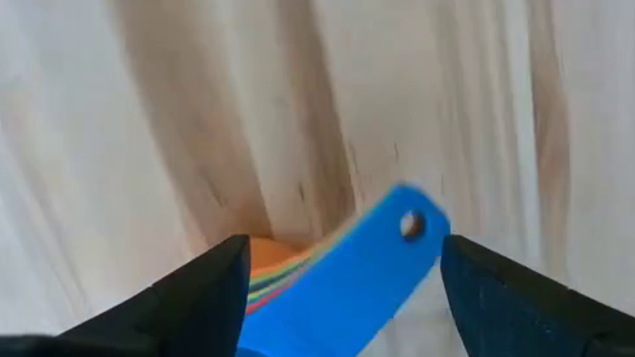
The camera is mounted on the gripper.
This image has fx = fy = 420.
The left/right displacement of the blue handle at (x=395, y=237) relative to the tool tip is 0.018 metres to the right.
Moving straight along its axis, the tool tip reaches the level of the blue handle at (x=395, y=237) after 0.031 metres.
